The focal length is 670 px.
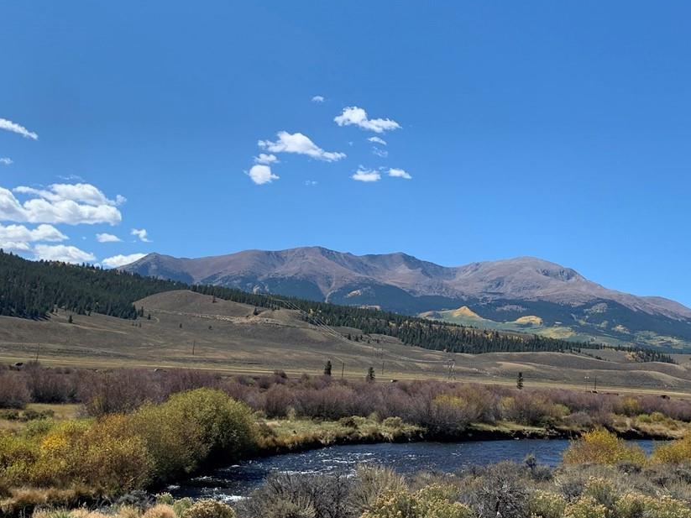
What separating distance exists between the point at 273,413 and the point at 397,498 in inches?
1624

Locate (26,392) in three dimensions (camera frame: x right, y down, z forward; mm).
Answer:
(-22260, 9545, 54416)

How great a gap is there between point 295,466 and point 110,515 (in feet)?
60.1

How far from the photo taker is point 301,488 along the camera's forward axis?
19.5m

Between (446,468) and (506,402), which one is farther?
(506,402)

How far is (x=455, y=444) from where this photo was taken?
53.4 meters

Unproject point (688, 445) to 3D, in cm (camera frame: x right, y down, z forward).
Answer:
(1891, 1043, 3462)

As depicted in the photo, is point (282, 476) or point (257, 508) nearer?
point (257, 508)

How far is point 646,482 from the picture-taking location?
70.5ft

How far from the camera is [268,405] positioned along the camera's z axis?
5790cm

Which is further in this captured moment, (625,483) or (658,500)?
(625,483)

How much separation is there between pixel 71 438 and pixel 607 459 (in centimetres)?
2377

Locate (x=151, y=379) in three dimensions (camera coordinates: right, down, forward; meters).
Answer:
(-14.66, 9.55, 57.73)

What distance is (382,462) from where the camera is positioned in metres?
40.9

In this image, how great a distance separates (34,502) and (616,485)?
18598mm

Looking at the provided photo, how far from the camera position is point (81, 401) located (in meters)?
54.2

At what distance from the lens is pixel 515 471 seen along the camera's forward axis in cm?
2572

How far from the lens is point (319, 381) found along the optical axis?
73.4 meters

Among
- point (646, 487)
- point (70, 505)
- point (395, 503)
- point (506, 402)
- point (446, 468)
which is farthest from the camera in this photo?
point (506, 402)

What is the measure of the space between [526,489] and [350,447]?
30.0m

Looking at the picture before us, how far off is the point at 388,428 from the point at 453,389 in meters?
15.9

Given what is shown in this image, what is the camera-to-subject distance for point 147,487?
3153 cm

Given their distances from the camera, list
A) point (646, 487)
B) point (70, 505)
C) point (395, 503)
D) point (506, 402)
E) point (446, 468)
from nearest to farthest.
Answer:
point (395, 503) → point (646, 487) → point (70, 505) → point (446, 468) → point (506, 402)
